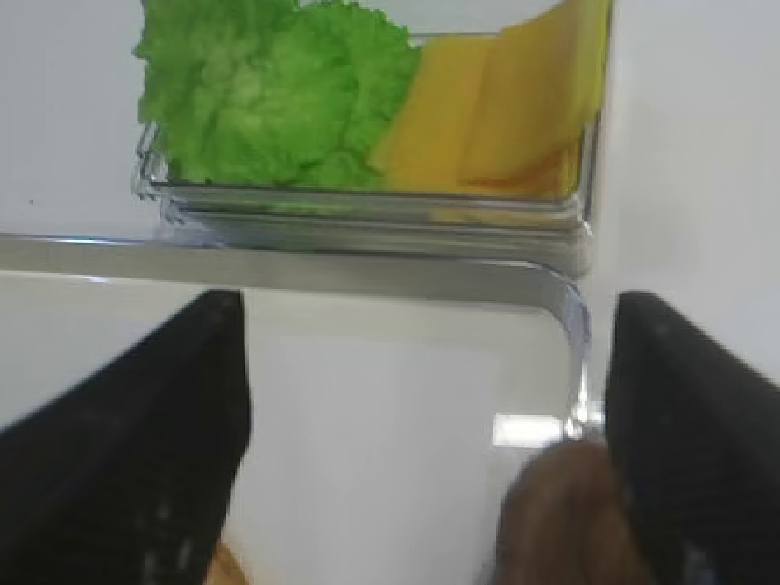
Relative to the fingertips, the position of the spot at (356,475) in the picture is lower.
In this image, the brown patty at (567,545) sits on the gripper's right.
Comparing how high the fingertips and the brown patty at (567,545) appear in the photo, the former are higher.
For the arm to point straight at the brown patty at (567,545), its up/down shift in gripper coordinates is 12.2 cm down.
